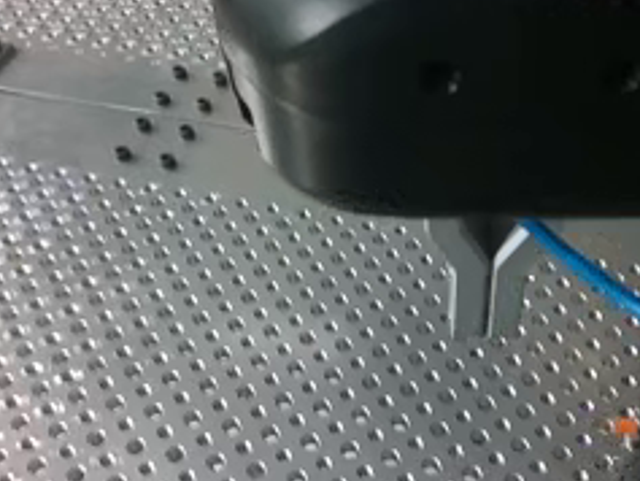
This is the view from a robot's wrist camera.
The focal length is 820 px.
* **the spot at pixel (179, 466)/the spot at pixel (184, 104) closer to camera:** the spot at pixel (179, 466)
* **the tabletop at (114, 403) camera depth:** 16.8 inches
* **the spot at pixel (295, 428) z distance from camera:** 15.9 inches
* **the spot at pixel (203, 171) range from camera:** 21.3 inches
* **the tabletop at (114, 403)–the spot at pixel (492, 355) distance:** 7.7 inches
* **depth reading for the spot at pixel (492, 355):** 16.6 inches
